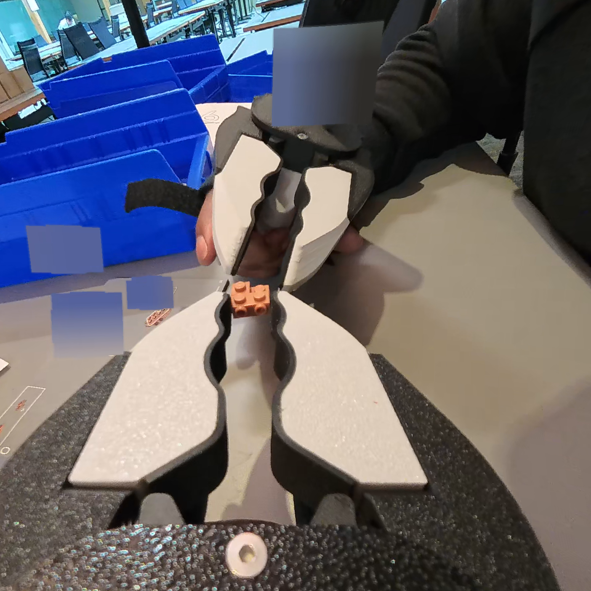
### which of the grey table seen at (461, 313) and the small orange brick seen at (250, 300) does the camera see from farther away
the grey table

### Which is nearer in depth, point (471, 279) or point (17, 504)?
point (17, 504)

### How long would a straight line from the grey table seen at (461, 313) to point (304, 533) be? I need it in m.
0.222 metres

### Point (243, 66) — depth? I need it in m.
0.938 metres

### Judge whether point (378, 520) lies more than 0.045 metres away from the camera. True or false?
true

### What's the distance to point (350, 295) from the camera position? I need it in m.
0.266 metres

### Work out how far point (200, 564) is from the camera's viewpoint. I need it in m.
0.043 metres

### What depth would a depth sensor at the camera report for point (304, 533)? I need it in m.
0.049 metres

